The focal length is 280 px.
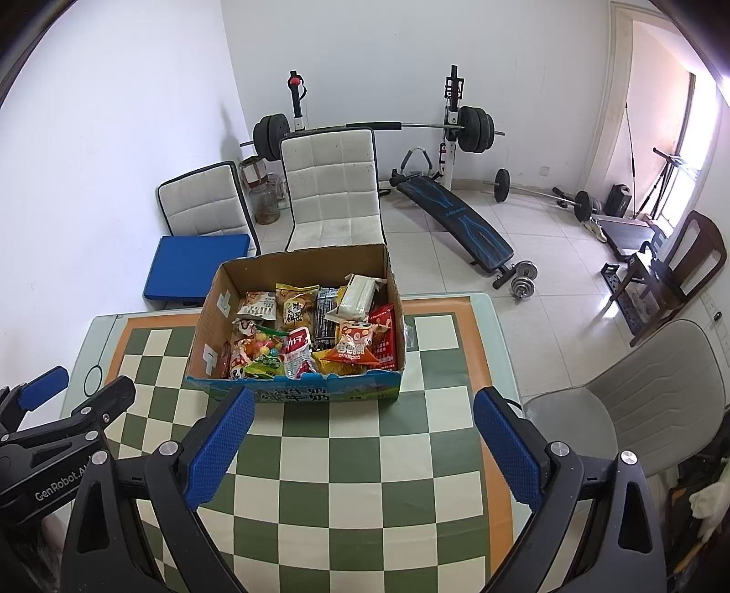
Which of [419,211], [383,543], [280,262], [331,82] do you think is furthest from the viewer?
[419,211]

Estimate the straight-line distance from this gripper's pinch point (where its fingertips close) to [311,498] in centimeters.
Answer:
36.3

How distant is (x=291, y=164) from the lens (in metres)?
1.095

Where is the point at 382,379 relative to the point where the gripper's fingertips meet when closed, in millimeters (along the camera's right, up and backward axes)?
(25, -61, -256)

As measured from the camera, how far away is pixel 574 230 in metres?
1.925

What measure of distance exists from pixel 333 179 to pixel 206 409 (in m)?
1.069

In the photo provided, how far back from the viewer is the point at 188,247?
1023 millimetres

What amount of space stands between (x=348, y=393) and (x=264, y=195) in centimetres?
197.0

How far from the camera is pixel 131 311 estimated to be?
2.743ft

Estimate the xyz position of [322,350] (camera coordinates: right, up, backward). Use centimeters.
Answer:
(-7.2, -7.1, -48.6)

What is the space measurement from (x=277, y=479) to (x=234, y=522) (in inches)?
4.73

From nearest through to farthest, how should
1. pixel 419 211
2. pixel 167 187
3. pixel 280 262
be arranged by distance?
1. pixel 280 262
2. pixel 167 187
3. pixel 419 211

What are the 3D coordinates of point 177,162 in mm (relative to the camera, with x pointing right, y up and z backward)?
(-945, 751, -1053)

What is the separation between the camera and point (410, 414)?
444 millimetres

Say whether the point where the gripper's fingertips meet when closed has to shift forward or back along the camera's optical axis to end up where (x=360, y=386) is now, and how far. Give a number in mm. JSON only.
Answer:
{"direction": "forward", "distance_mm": 273}

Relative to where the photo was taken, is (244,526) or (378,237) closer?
(244,526)

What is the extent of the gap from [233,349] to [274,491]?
0.908 ft

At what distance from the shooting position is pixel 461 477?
0.369m

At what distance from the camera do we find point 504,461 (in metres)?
0.079

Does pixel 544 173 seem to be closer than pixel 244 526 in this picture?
No

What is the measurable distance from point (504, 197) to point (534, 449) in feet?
8.399

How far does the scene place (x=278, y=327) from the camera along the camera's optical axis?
55.5 cm

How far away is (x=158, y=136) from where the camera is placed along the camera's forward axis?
852 millimetres

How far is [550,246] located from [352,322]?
2.037m

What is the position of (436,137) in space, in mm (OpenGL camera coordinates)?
(568, 1324, -1826)

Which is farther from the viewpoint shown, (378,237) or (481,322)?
(378,237)

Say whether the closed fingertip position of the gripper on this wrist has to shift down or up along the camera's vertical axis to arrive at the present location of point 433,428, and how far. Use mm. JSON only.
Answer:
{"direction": "down", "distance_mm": 159}
